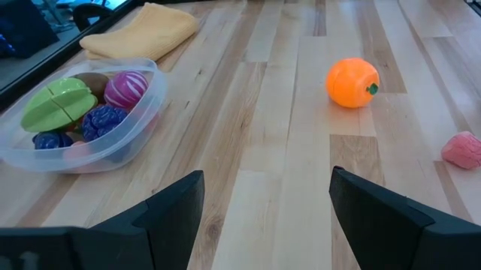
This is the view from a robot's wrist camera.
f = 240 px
> Moving the orange toy fruit at <353, 76> toward the small pink crinkled toy at <461, 149>: is that a move to the left or to the right in this view?
right
> If the gripper moves 5.4 inches forward, will its fingertips overshoot the small pink crinkled toy at <461, 149>?
Yes
> For reaching the orange toy fruit at <353, 76>, does the small pink crinkled toy at <461, 149> go up or down in the picture?
up
